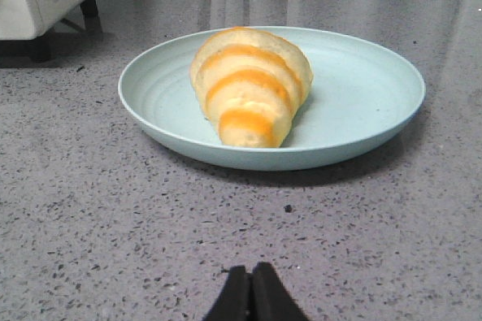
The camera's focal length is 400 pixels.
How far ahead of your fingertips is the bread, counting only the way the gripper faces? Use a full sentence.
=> In the gripper's forward direction, the gap from the tips to the bread measures 0.142 m.
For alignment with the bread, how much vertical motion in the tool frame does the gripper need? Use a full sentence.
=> The gripper-frame vertical offset from the gripper line to the bread comes out to 0.049 m up.
